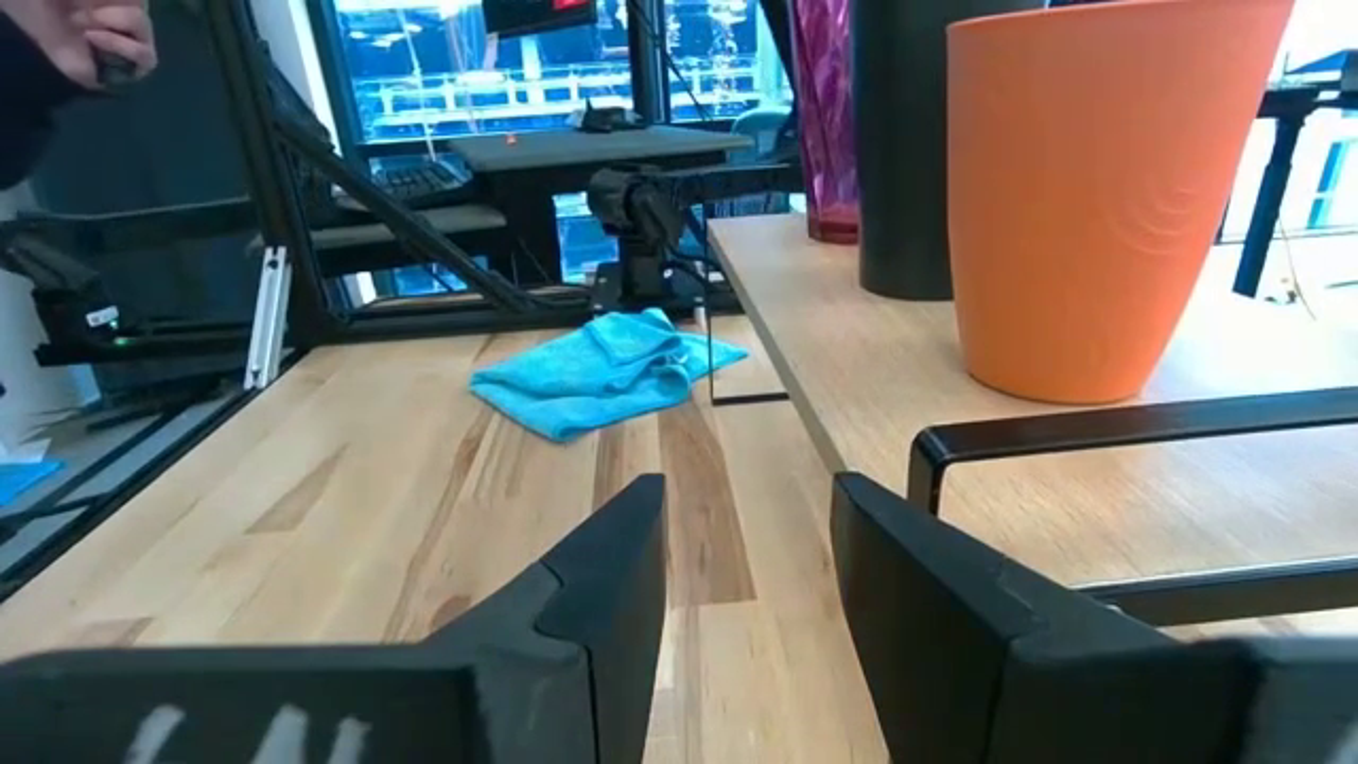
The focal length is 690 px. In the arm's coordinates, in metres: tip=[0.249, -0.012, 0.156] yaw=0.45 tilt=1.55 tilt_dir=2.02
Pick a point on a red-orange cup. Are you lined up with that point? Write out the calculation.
Red-orange cup: at (1093, 202)
Where the gripper would land if it went straight down: below the image
Offset right in the image: about 0.090 m
Offset up in the image: about 0.081 m
Image right, in the arm's axes = (cos(yaw), sin(yaw)) = (cos(0.45), sin(0.45)) = (0.900, 0.435)
Image up, in the arm's axes = (-sin(yaw), cos(yaw)) = (-0.435, 0.900)
Move = offset right * image right + offset up * image up = 0.090 * (0.900, 0.435) + 0.081 * (-0.435, 0.900) = (0.046, 0.112) m
Goal = tip + move = (0.249, -0.012) + (0.046, 0.112) = (0.295, 0.100) m
Length of the move = sqrt(0.046^2 + 0.112^2) = 0.121 m
Lined up (within 0.02 m)? 0.121 >= 0.02, so no
